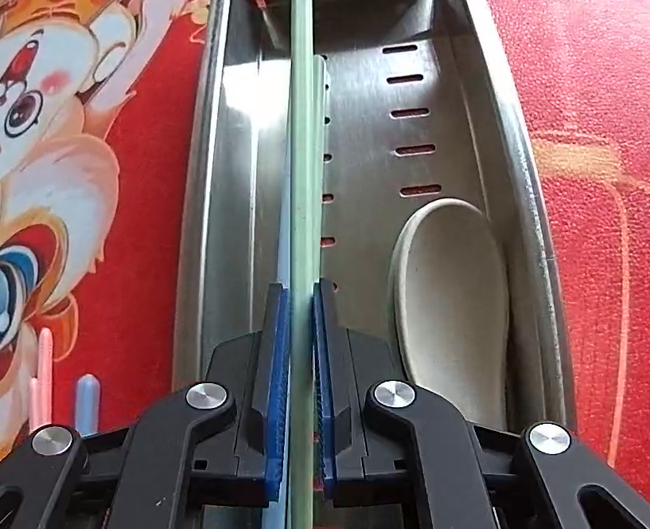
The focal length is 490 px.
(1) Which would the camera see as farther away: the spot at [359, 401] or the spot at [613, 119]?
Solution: The spot at [613, 119]
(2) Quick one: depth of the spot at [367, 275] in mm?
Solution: 158 mm
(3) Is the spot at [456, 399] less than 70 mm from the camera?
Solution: Nope
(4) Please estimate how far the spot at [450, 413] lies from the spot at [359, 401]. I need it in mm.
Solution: 16 mm
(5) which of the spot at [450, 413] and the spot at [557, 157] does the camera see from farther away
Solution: The spot at [557, 157]
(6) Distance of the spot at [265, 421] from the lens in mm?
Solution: 80 mm
